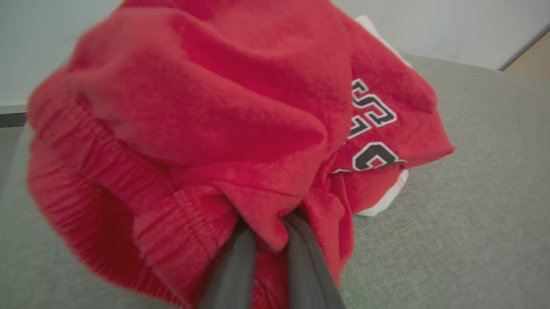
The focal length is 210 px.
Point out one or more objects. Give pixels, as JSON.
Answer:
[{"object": "red shorts", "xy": [193, 107]}, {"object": "seat", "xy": [472, 206]}]

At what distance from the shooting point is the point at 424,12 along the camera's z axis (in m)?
0.452

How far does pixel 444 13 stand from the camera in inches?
18.14

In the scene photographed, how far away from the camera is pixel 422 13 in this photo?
17.87 inches

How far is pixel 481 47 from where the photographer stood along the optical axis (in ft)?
1.808

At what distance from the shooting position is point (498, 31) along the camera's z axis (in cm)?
51.5

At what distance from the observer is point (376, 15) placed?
1.439 feet

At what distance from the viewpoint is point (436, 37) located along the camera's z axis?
51.0 centimetres

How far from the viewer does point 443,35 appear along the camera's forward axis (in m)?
0.508
